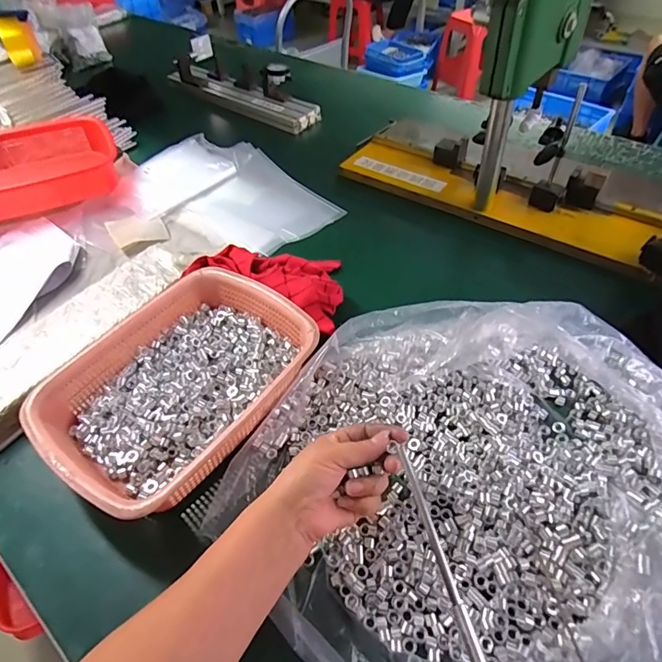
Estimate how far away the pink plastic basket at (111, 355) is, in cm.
52.8
